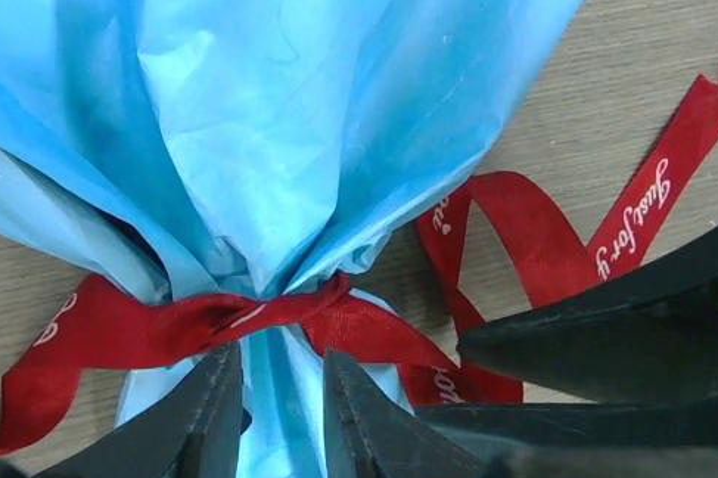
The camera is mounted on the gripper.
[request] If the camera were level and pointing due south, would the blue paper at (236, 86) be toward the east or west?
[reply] East
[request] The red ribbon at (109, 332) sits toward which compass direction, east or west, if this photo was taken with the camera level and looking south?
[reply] East
